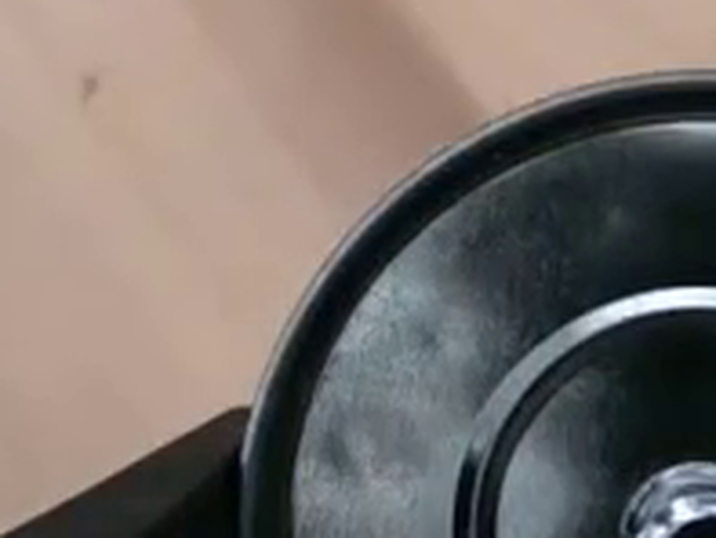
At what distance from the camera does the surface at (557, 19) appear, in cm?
About 21.8 cm.
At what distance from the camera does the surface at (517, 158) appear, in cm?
About 9.5 cm.
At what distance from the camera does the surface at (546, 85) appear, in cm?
About 21.7 cm.
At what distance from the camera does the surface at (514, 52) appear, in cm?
About 21.9 cm.
